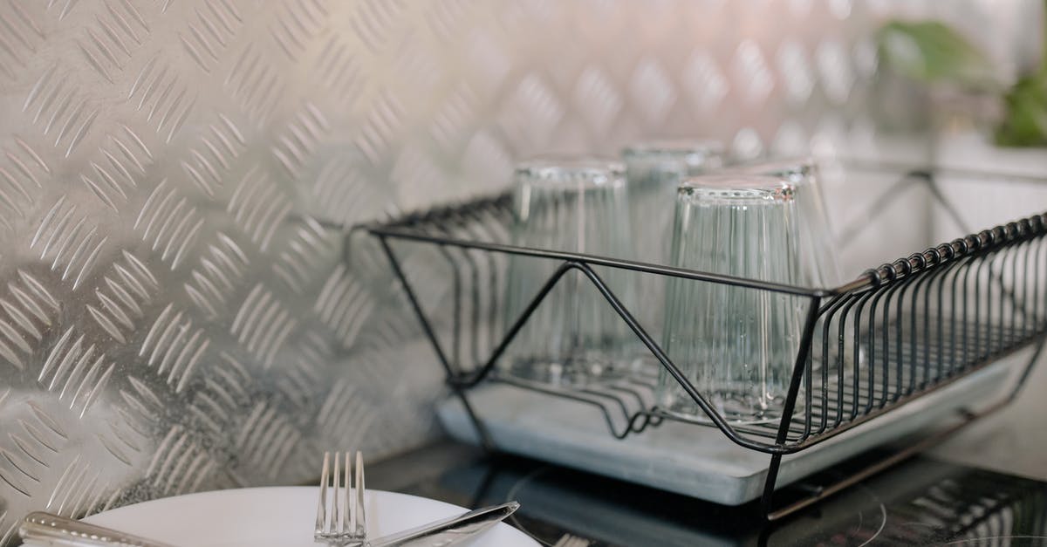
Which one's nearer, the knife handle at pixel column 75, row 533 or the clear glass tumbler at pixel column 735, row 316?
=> Out of the knife handle at pixel column 75, row 533 and the clear glass tumbler at pixel column 735, row 316, closest to the camera is the knife handle.
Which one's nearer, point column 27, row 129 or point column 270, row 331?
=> Out of point column 27, row 129 and point column 270, row 331, closest to the camera is point column 27, row 129.
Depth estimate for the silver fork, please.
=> The depth at the silver fork is 82.9cm.
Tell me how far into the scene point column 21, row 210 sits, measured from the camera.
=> Along the camera's viewing axis, point column 21, row 210 is 79.4cm out.
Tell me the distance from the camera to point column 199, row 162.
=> Relative to the camera, point column 199, row 162 sits at a depth of 87.2cm.
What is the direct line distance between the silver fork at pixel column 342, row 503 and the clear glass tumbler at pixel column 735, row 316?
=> A string stretched from the silver fork at pixel column 342, row 503 to the clear glass tumbler at pixel column 735, row 316 would measure 23.8cm.
